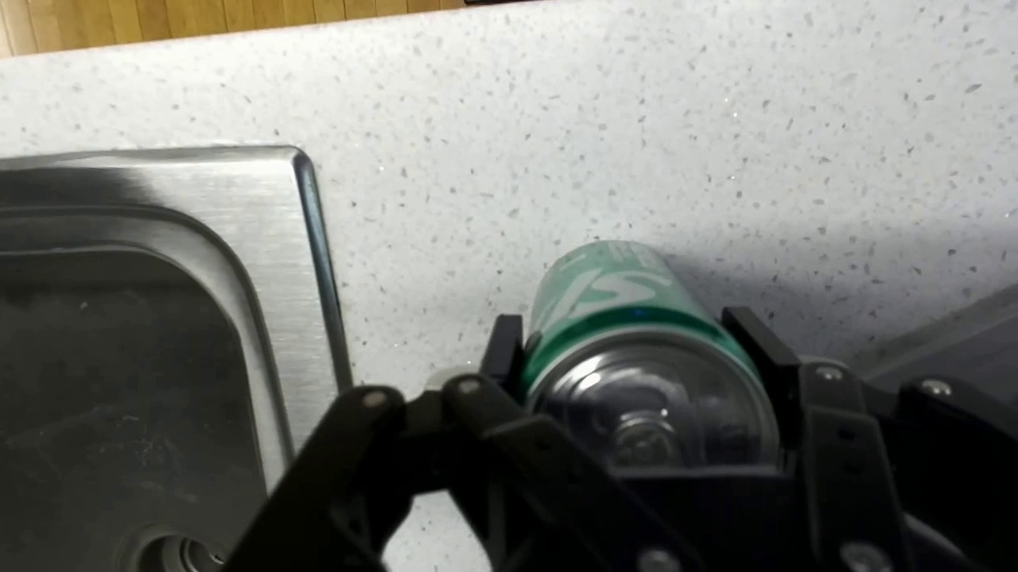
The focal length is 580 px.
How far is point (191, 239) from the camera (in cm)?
24.0
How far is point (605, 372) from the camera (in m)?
0.129
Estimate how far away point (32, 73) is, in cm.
23.2
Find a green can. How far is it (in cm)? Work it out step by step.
Position in the image: (641, 374)
Edges: (526, 352), (746, 355)
Size in the image = √((746 − 526)² + (355 − 352)²) = 220 px
Physical size ≈ 5.0 cm
Depth = focal length × physical size ÷ size in the image = 580 × 5.0 ÷ 220 = 13.2 cm
